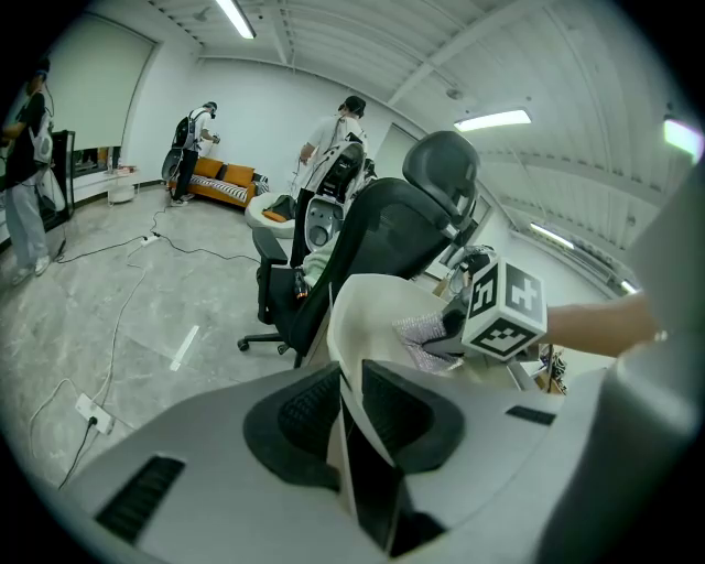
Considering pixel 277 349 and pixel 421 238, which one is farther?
pixel 277 349

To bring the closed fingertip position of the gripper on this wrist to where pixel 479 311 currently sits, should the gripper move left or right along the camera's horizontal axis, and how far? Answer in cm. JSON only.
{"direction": "right", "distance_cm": 11.6}

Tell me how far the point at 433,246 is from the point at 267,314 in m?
0.71

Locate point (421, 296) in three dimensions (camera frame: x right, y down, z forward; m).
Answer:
(0.129, 0.031, 0.292)

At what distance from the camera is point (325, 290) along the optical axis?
0.42 meters

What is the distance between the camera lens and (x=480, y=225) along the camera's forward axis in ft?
12.47

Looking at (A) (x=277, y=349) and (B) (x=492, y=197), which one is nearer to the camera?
(A) (x=277, y=349)

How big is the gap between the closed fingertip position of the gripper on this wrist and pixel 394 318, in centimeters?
18.1

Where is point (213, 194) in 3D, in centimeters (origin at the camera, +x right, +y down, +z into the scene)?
(-221.0, -137.3, 202.0)

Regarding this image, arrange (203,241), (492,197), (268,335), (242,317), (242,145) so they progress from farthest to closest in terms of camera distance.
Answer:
(492,197)
(242,145)
(203,241)
(242,317)
(268,335)

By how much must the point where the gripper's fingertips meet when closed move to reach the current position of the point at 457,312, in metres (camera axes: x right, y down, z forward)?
(0.156, -0.003, 0.119)

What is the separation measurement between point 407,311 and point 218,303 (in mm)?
1268

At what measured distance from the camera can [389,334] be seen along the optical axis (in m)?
0.26

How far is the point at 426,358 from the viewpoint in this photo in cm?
26.2

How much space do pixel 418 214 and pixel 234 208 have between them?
10.213 ft

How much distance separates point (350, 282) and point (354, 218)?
5.47 inches

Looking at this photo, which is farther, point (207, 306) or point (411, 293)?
point (207, 306)

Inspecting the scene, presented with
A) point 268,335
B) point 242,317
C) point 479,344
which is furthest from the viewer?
point 242,317

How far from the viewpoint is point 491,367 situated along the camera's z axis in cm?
20.2

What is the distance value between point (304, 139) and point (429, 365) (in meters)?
3.54

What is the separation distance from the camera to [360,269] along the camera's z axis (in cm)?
42.7

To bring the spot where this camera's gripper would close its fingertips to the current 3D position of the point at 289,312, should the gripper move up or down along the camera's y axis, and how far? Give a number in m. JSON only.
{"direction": "down", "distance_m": 0.075}

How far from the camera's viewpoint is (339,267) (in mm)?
373

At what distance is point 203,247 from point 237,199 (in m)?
1.28

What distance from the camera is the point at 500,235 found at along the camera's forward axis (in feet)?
12.70

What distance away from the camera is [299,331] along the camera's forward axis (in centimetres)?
52.7

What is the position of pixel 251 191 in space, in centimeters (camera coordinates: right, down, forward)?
(-158.7, -142.0, 222.5)
